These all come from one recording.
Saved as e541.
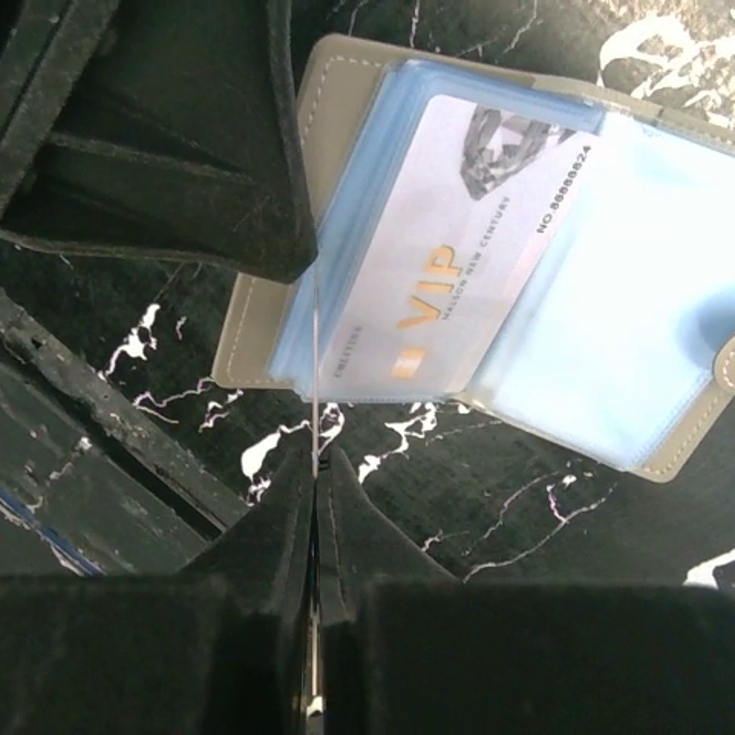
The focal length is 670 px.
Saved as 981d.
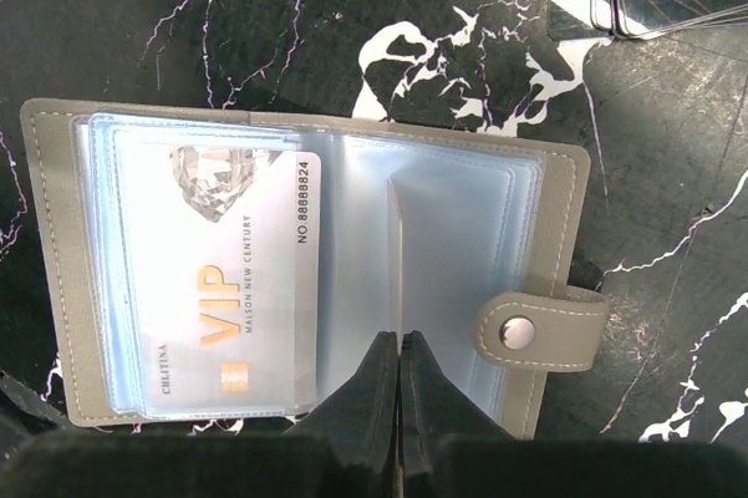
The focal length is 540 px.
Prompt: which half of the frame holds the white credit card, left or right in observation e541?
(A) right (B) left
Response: A

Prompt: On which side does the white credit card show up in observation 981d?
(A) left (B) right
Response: A

